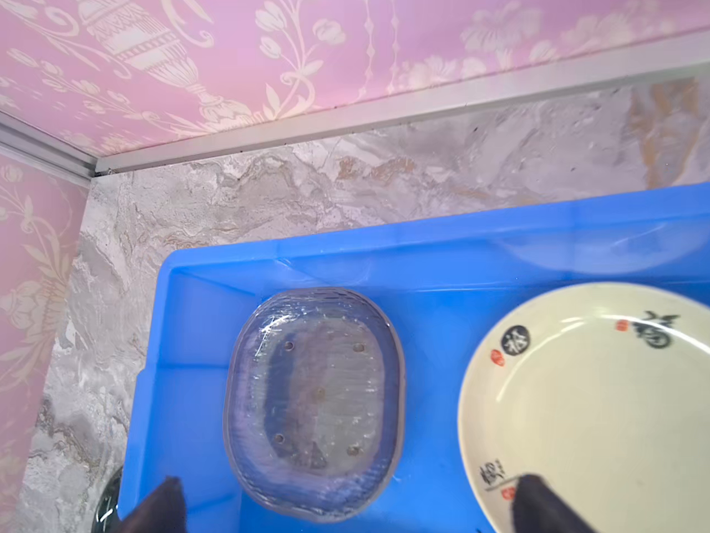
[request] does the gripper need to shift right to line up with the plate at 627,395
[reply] Yes
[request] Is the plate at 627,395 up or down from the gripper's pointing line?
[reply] Down
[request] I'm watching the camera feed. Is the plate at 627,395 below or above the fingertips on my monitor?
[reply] Above
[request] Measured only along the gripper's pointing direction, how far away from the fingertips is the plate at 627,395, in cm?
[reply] 9.0 cm
